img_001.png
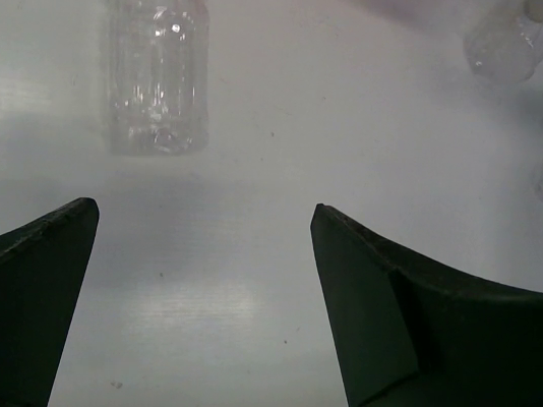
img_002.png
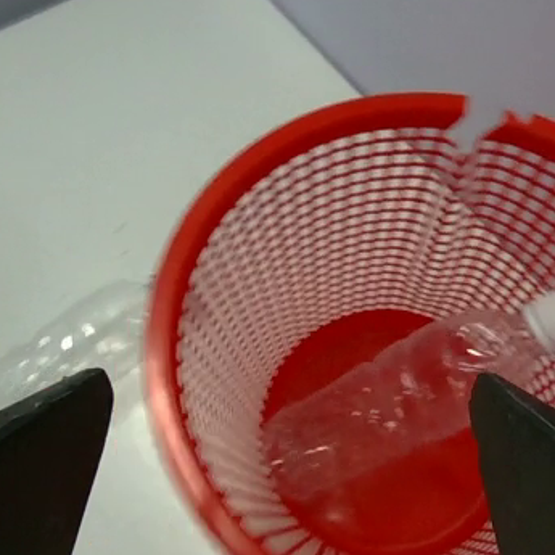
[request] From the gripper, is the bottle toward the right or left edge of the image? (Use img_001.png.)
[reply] Left.
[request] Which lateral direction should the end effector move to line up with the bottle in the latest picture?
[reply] Right.
